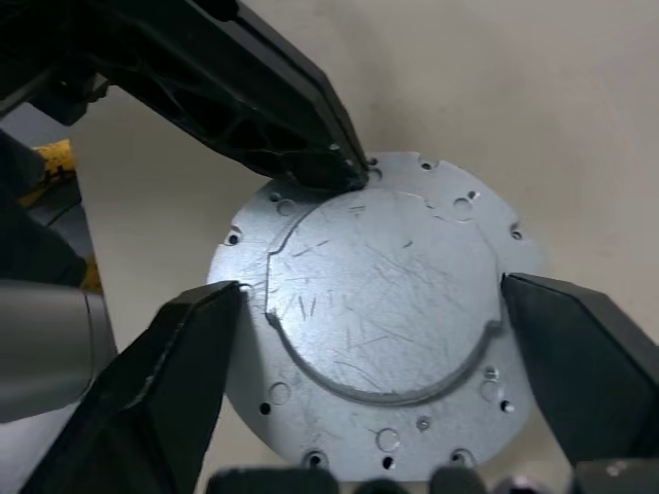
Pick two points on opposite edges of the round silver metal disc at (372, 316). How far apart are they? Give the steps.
Physical span ≈ 6.2 cm
Endpoints: (242, 316), (507, 316)
Span in pixels = 507 - 242 = 265 px
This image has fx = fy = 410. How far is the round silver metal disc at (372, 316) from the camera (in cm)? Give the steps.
Distance = focal length · physical span / span in pixels = 410 · 6.2 / 265 = 9.6 cm
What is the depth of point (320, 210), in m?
0.105
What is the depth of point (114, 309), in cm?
13.3
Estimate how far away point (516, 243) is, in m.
0.103
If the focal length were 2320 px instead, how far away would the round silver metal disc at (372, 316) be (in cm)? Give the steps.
Distance = focal length · physical span / span in pixels = 2320 · 6.2 / 265 = 54.3 cm
